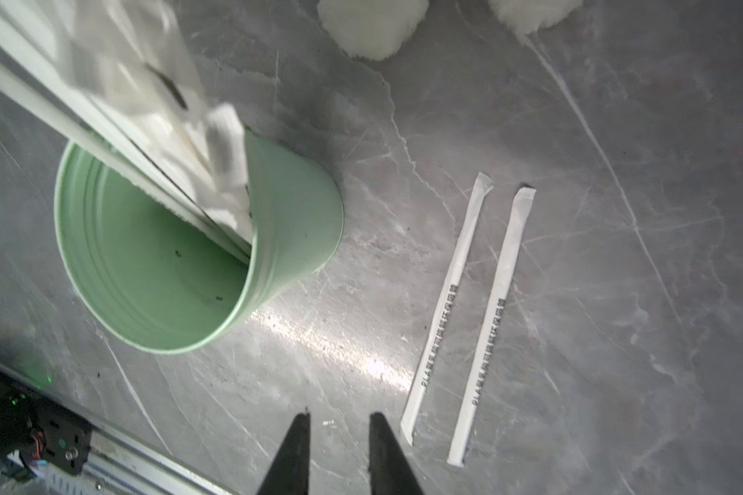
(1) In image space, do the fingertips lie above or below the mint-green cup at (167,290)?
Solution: In the picture, the fingertips are below the mint-green cup at (167,290).
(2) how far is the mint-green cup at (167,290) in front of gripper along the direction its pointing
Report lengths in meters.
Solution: Looks like 0.086 m.
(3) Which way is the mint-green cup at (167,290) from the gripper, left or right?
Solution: left
